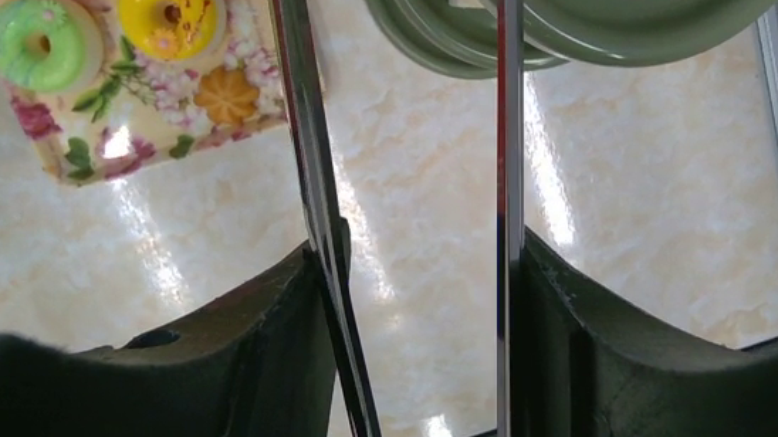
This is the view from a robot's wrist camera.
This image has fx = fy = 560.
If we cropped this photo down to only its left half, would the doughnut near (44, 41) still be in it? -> Yes.
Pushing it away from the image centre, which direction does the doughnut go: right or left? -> Left.
